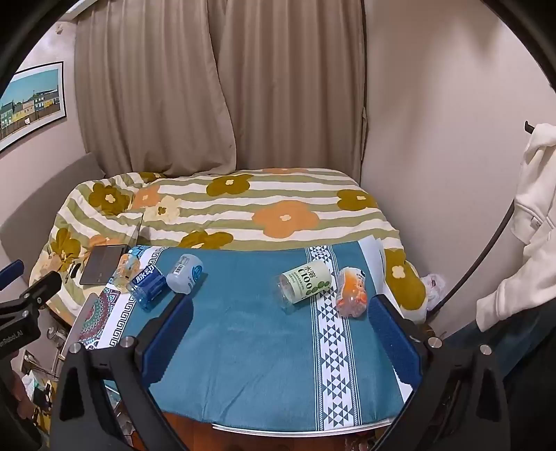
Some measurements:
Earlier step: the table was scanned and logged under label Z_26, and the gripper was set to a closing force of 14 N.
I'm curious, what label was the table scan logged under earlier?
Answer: The table scan was logged under label Z_26.
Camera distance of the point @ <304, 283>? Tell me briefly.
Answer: Maybe 37.8 cm.
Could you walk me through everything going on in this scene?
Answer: A blue table with patterned strips across it holds several small items, including a container with a green part, an orange item and a dark blue one. Behind it is a surface covered in striped, flowered fabric, with closed greyish-brown curtains beyond and a framed picture on the left wall. Black gripper parts reach in from the bottom of the view, and white cloth hangs on the right.
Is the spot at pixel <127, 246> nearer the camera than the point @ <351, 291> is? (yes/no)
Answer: No
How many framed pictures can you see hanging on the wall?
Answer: There is one framed picture on the wall.
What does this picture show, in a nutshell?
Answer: It shows black grippers in front of a blue table with a few small items on it, in a room with flowery striped fabric and drawn curtains.
